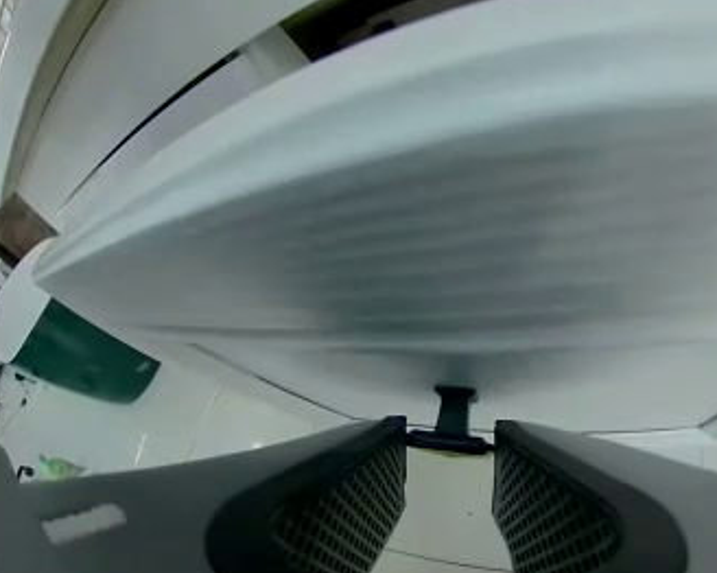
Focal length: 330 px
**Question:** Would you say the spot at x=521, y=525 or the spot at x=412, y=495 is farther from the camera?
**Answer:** spot at x=412, y=495

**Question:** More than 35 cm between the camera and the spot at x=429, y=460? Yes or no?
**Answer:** yes

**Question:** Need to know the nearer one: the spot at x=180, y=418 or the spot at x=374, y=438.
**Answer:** spot at x=374, y=438

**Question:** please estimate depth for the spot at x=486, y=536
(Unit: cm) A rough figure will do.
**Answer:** 46

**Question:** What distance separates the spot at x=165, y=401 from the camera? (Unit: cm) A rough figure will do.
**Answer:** 124

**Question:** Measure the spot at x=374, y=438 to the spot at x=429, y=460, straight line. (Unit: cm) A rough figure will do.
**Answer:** 57

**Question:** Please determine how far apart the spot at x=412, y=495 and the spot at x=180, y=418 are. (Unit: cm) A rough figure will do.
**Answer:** 92

